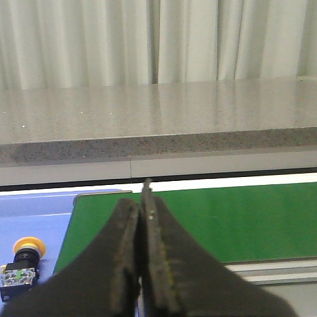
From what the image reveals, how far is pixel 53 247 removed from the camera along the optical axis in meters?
0.45

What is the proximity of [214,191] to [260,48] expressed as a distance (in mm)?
897

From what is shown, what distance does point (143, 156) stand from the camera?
611 mm

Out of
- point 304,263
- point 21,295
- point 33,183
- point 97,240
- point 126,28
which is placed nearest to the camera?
point 21,295

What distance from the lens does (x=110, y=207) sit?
1.346 feet

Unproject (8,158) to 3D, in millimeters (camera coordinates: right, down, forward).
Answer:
(-275, 1, 585)

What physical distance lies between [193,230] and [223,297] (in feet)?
1.00

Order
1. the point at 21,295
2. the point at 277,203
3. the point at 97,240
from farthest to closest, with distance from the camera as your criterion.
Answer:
1. the point at 277,203
2. the point at 97,240
3. the point at 21,295

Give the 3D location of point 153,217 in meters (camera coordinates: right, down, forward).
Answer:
(-0.002, 0.018, 0.098)

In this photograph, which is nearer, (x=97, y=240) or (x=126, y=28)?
(x=97, y=240)

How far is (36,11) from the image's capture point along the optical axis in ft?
3.35

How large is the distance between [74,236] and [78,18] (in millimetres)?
900

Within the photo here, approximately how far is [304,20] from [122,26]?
62.6 cm

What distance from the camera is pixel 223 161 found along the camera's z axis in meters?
0.64

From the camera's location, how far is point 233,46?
1157mm

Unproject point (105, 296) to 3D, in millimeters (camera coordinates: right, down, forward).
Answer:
(-10, 26, 63)

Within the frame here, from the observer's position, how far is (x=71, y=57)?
44.11 inches

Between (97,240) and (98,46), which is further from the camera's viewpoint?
(98,46)

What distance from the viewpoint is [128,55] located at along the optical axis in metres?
1.13

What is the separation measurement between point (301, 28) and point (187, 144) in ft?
2.67

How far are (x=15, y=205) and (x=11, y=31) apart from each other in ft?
2.58

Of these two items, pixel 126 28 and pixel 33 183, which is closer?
pixel 33 183

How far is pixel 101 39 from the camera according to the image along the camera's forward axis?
110.1 centimetres
